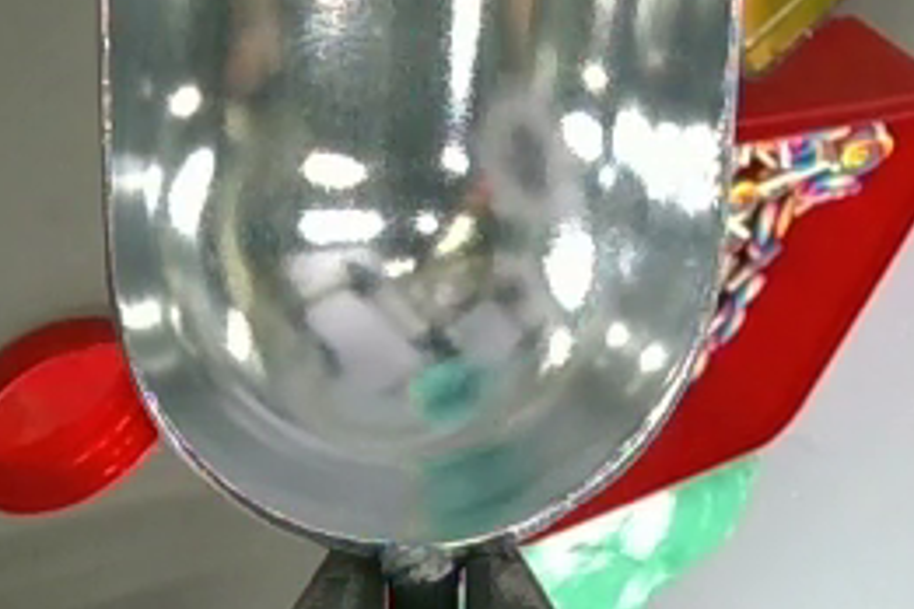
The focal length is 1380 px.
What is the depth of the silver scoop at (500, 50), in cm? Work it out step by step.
Real size: about 5.7 cm
Edge pixels: (106, 50), (733, 50)
Size in pixels = 733 - 106 = 627 px
Distance = focal length * real size / size in pixels = 1380 * 5.7 / 627 = 12.5 cm
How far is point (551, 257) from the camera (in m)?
0.129
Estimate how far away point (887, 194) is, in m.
0.559
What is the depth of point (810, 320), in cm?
59.8
